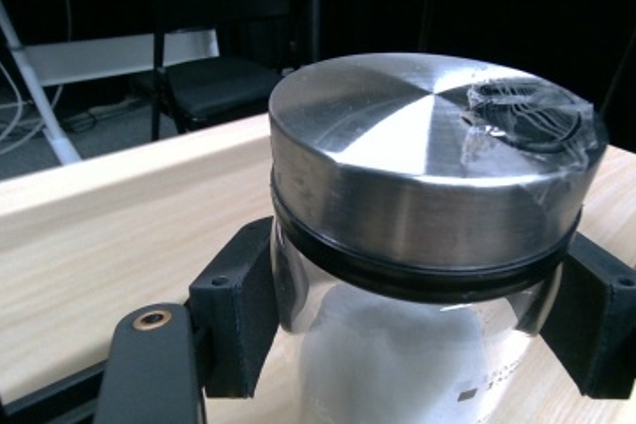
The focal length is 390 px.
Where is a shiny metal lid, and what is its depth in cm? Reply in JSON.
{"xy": [439, 149], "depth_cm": 5.4}
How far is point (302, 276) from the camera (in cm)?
6.9
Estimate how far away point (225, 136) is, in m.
0.438
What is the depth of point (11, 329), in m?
0.232
